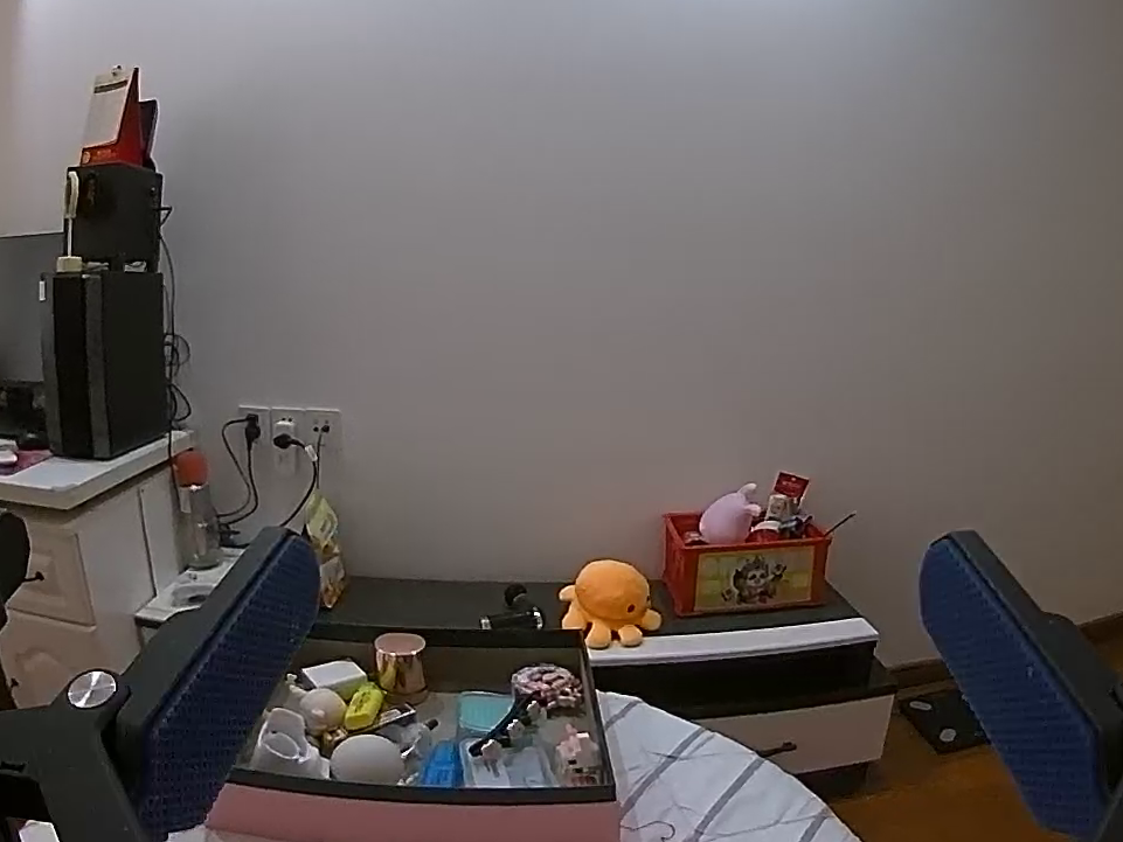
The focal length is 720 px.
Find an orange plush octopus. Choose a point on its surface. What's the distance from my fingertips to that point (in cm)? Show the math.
Where the fingertips would meet: pixel (619, 530), depth ≈ 12.9 cm
Orange plush octopus: pixel (605, 599), depth ≈ 128.8 cm
Ahead = object depth − fingertip depth = 128.8 − 12.9 = 115.9 cm
Right of the fingertips ≈ -1.6 cm
Down from the fingertips ≈ 46.5 cm
Straight-line distance = √(ahead² + right² + down²) = √(115.9² + (-1.6)² + 46.5²) = 124.9 cm
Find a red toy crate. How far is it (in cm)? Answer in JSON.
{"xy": [768, 572], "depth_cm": 140.8}
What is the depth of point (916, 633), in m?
1.699
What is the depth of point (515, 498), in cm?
155.5
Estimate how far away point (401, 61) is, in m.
1.485
